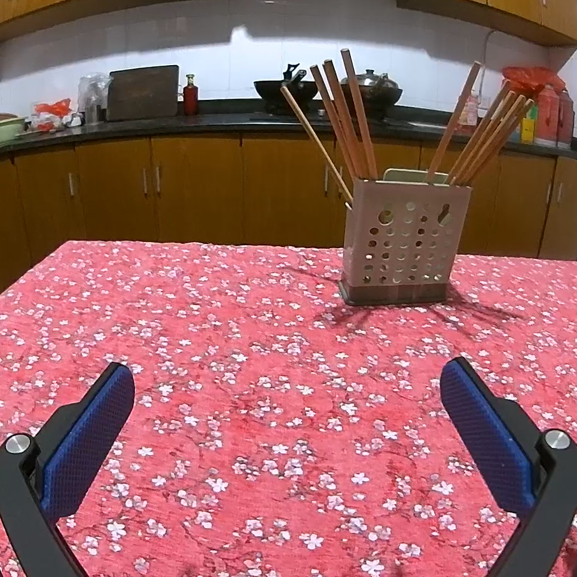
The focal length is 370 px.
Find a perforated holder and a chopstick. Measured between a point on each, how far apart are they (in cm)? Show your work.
Perforated holder: at (403, 223), depth ≈ 37.3 cm
Chopstick: at (433, 170), depth ≈ 39.1 cm
Difference across the image ≈ 7.9 cm
Depth difference = 39.1 - 37.3 = 1.8 cm
Distance = √(difference across the image² + depth difference²) = √(7.9² + 1.8²) = 8.1 cm
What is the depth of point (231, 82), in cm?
184.1
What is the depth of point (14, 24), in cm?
134.3
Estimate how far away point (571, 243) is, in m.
1.665
